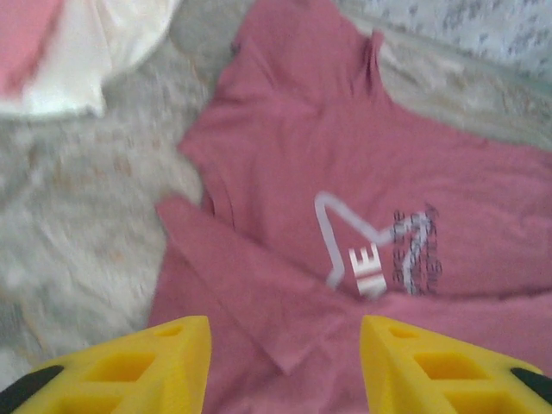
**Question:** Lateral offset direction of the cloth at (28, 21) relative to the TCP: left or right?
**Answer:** Left for the cloth at (28, 21).

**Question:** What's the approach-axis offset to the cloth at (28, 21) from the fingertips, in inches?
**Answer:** 8 in in the pointing direction.

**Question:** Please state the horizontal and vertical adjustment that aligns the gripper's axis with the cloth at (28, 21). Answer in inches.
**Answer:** Shift 7 in to the left and 4 in up.

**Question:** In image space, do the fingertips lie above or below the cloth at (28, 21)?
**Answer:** In the image, the fingertips are below the cloth at (28, 21).

